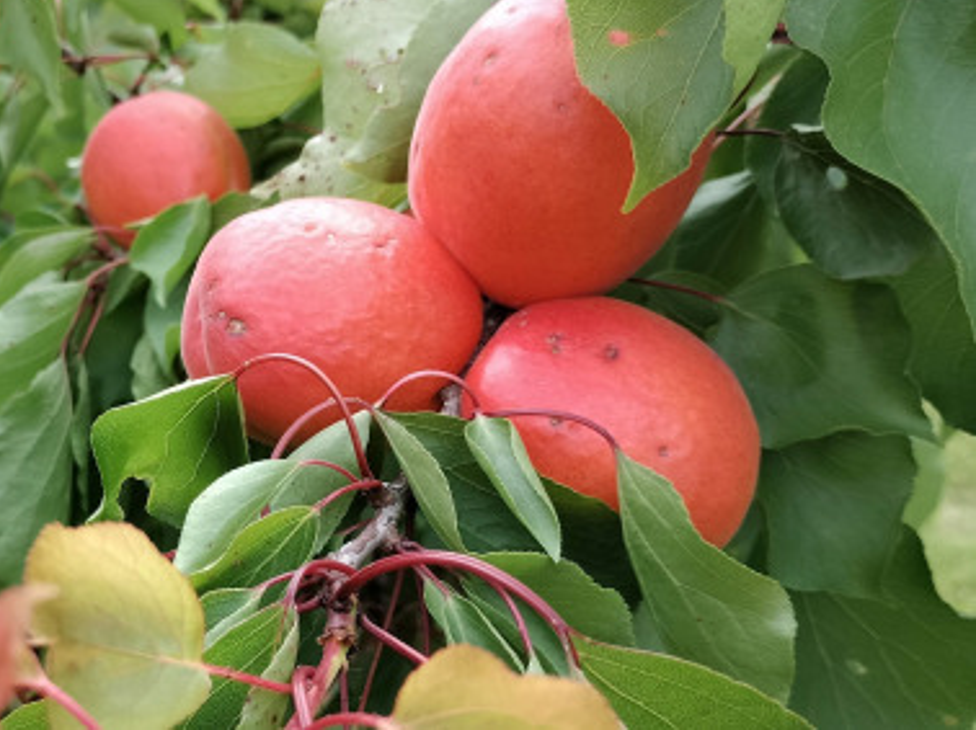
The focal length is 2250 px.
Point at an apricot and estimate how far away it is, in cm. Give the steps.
Position in the image: (533, 161)
Opposite edges: (476, 21), (587, 292)
Size in pixels = √((587 − 476)² + (292 − 21)²) = 293 px
True size ≈ 4.7 cm
Distance = focal length × true size / size in pixels = 2250 × 4.7 / 293 = 36.1 cm
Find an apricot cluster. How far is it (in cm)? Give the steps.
Position in the image: (494, 246)
Opposite edges: (236, 220), (742, 390)
Size in pixels = √((742 − 236)² + (390 − 220)²) = 534 px
True size ≈ 8.5 cm
Distance = focal length × true size / size in pixels = 2250 × 8.5 / 534 = 35.8 cm
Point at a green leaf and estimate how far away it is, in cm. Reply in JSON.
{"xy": [411, 24], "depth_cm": 43.9}
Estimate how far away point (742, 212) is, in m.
0.449
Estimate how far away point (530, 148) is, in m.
0.357
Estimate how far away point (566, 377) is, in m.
0.352
